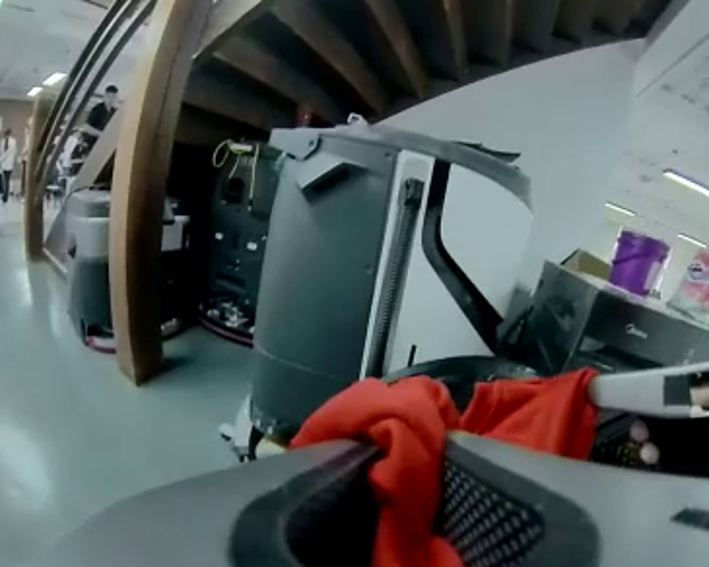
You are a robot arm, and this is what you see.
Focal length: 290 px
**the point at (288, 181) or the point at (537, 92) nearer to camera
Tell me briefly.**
Pretty sure it's the point at (288, 181).

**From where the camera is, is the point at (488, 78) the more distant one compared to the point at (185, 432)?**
Yes.

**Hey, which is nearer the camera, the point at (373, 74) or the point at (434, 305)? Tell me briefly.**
The point at (434, 305) is closer to the camera.

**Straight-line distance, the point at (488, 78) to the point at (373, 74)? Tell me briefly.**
Close to 2.3 ft.

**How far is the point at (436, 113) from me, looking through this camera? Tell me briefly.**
5.4 ft from the camera.

